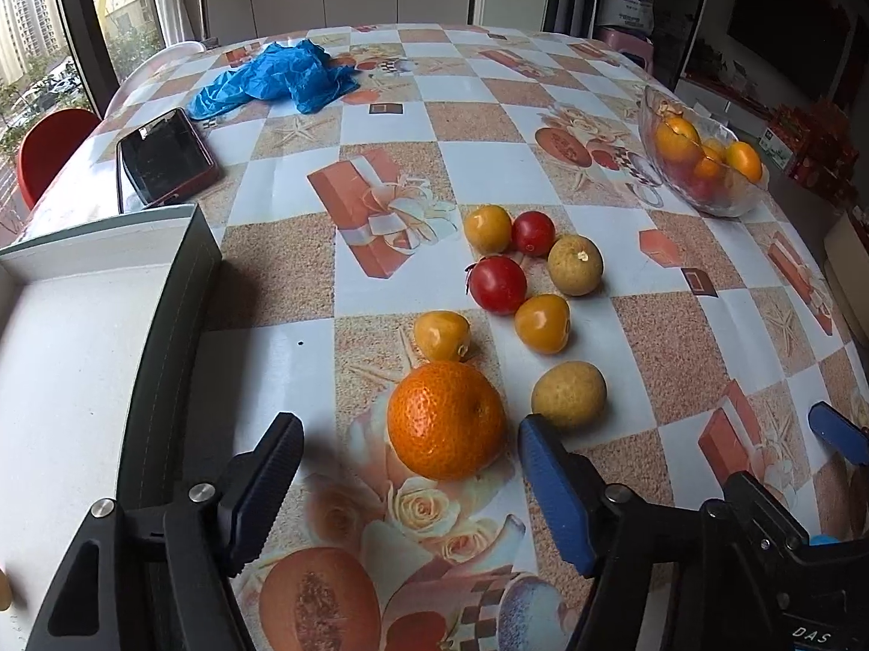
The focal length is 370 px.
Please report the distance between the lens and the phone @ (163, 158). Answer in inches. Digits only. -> 8.3
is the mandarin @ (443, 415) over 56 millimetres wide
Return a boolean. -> false
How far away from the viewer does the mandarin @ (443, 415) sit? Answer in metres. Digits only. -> 0.098
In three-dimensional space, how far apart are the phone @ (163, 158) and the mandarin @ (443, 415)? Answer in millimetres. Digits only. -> 265
